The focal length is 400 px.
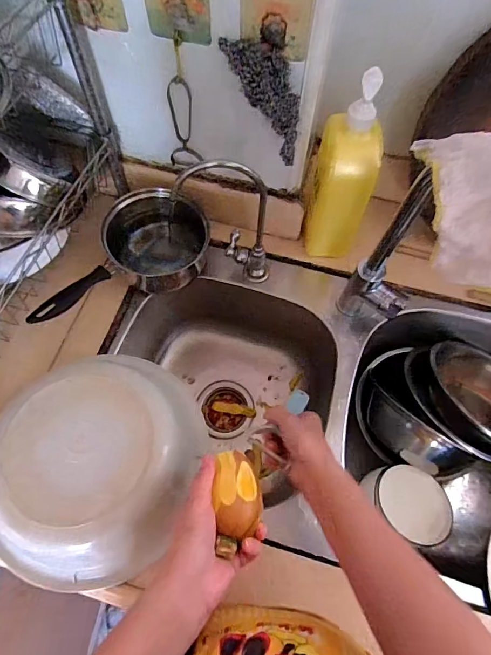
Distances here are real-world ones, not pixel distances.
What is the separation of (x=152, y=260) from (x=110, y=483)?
0.371 m

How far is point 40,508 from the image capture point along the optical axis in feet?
1.347

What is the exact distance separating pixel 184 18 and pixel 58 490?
1.745 ft

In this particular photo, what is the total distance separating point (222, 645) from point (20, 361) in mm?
464

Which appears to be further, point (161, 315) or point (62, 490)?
point (161, 315)

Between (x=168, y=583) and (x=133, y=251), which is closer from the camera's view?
(x=168, y=583)

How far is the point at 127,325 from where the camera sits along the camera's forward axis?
0.622 meters

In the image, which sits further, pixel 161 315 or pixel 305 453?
pixel 161 315

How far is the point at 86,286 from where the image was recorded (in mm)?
554

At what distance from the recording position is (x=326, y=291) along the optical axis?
75.5 centimetres

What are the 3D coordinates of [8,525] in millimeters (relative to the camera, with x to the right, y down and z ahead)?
(-250, 208, 419)

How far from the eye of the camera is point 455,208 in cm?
35.7

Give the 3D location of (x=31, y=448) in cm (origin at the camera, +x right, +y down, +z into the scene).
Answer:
(-23.4, 13.3, 43.6)

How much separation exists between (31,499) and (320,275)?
57.0 cm

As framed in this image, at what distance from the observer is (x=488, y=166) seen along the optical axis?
32.4 centimetres

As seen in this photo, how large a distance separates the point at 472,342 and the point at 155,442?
58.3 cm

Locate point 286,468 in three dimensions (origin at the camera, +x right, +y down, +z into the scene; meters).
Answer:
(0.045, 0.154, 0.435)

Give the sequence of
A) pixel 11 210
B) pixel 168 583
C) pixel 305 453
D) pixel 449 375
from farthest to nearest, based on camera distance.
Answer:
pixel 449 375, pixel 11 210, pixel 305 453, pixel 168 583

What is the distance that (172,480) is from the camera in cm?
45.9

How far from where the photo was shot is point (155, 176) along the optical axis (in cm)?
66.6

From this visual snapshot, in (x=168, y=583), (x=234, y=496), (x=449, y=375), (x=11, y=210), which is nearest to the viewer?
(x=168, y=583)

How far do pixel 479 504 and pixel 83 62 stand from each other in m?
0.907

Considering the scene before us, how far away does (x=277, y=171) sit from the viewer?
2.007ft
